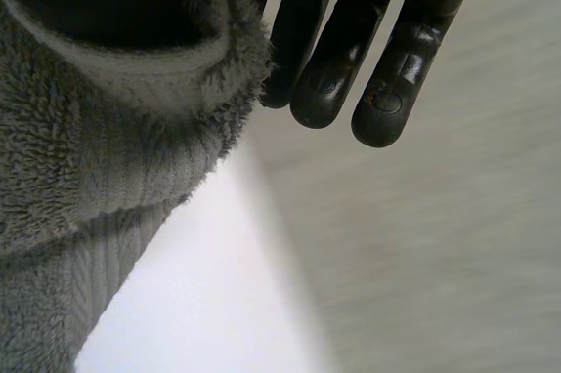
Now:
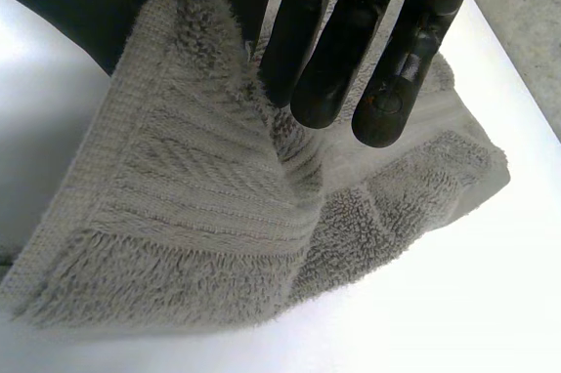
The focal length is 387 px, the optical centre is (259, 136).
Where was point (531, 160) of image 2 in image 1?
[244, 262]
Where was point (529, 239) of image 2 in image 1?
[214, 349]
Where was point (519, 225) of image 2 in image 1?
[206, 336]
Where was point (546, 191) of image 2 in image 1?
[252, 292]
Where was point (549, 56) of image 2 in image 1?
[283, 161]
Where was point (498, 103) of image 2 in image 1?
[224, 208]
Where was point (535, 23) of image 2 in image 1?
[274, 132]
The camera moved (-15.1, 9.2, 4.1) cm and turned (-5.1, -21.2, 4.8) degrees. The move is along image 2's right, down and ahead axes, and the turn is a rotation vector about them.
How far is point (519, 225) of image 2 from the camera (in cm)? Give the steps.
Same point in image 1: (206, 336)
Lens distortion: small
Corrected for the turn = (206, 336) rotated by (5.1, 21.2, -4.8) degrees = (366, 296)
Shift in x = 366 - 519 = -153 px
Pixels from centre = 366 - 259 = 107 px
Depth = (focal length × move right - pixels from centre × move ahead) / shift = (387 × (-15.1) - 107 × 4.1) / (-153) = (-5843.7 - 438.7) / (-153) = -6282.4 / (-153) = 41.1 cm
